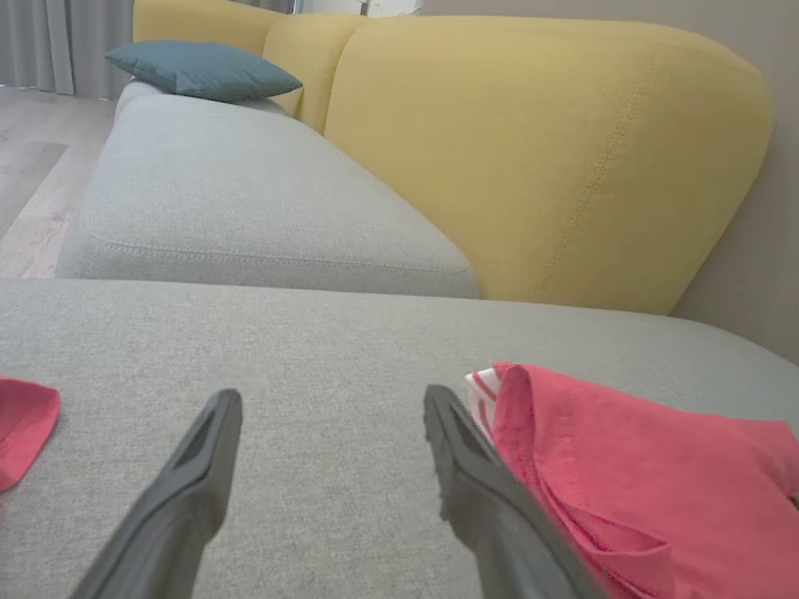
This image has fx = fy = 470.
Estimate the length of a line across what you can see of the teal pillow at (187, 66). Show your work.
Actual span ≈ 65.5 cm
Edge pixels: (106, 54), (301, 84)
Apparent span = √((301 - 106)² + (84 - 54)²) = 197 px
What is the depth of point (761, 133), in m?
0.585
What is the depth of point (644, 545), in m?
0.170
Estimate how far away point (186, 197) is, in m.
0.583
